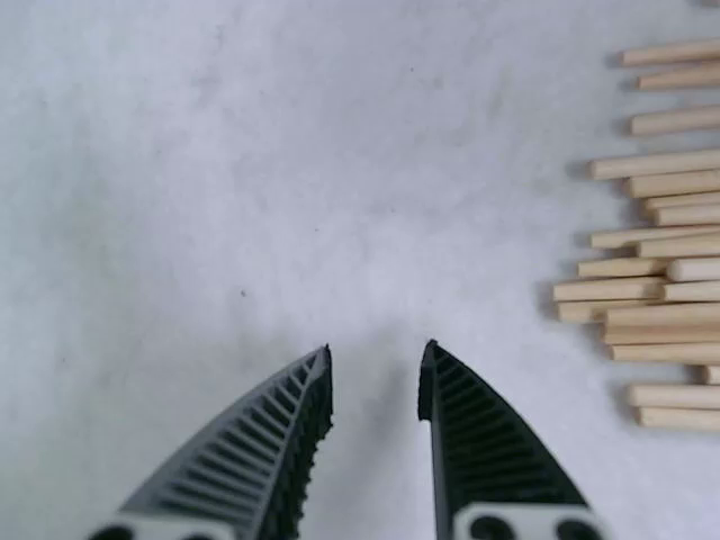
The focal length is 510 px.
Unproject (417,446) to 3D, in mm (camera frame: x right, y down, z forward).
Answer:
(17, 45, 126)

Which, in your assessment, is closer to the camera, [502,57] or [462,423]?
[462,423]

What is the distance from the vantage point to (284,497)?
0.087 metres

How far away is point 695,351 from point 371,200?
0.081 m

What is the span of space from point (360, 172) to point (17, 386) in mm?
111

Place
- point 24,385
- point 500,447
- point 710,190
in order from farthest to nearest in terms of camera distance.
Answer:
point 24,385 → point 710,190 → point 500,447

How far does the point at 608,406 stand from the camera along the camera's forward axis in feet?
0.398

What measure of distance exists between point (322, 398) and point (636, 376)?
0.073 m

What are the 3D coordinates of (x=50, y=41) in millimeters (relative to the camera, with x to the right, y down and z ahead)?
(-89, -66, 153)

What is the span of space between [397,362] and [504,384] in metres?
0.026

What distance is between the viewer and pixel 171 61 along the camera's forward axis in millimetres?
146

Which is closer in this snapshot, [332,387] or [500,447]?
[500,447]

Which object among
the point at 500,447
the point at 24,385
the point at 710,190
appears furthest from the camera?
the point at 24,385

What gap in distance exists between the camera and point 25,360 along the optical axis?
0.142 m

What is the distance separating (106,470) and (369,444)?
0.071 m

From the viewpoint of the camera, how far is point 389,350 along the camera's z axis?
0.129 metres

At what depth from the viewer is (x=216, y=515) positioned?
79 millimetres

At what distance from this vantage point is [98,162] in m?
0.145

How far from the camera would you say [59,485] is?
5.43 inches

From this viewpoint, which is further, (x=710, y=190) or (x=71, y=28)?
(x=71, y=28)

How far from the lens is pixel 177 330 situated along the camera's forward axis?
0.137 m

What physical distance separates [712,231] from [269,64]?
11.6 centimetres

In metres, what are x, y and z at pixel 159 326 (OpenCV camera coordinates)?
(-0.051, 0.017, 0.138)
